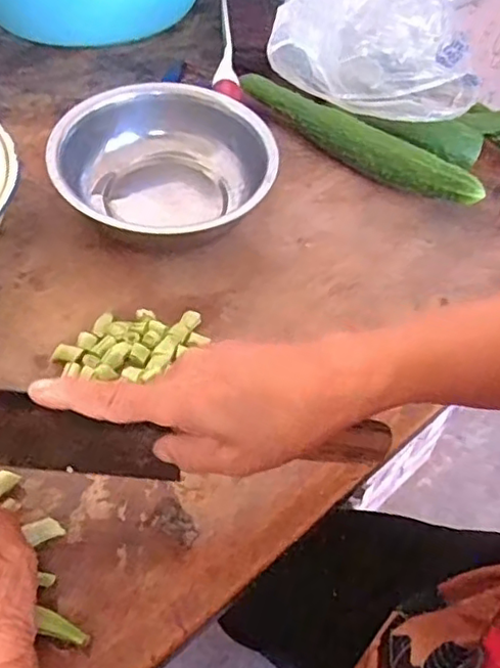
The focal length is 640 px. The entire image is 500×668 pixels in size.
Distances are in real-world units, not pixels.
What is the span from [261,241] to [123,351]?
175mm

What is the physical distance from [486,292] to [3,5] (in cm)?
65.5

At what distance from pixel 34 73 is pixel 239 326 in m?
0.475

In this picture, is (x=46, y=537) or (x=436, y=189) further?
(x=436, y=189)

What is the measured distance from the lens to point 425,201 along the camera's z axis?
63.2 cm

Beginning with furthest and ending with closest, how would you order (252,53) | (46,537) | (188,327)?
1. (252,53)
2. (188,327)
3. (46,537)

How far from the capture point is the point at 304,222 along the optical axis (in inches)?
24.03

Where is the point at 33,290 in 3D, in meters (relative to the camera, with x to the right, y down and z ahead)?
(-0.185, -0.038, 0.543)

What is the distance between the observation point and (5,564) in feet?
1.189

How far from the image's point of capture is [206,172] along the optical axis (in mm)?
640

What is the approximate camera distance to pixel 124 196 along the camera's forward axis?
0.607 metres

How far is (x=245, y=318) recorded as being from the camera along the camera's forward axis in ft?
1.787

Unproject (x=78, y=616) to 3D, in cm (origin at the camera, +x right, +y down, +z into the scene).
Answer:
(-10.6, 17.3, 40.5)

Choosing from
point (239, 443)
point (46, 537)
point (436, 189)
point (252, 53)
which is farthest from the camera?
point (252, 53)

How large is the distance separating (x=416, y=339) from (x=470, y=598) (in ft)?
0.765

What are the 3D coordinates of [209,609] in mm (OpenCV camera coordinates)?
(-26, 171, 410)

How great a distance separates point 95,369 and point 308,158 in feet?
1.079

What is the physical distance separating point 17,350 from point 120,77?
1.324 ft

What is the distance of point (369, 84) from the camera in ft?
2.212

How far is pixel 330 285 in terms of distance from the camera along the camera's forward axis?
22.36 inches

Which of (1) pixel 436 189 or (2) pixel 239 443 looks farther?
(1) pixel 436 189

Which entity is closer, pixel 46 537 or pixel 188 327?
pixel 46 537

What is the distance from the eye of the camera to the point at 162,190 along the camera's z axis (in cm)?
62.2
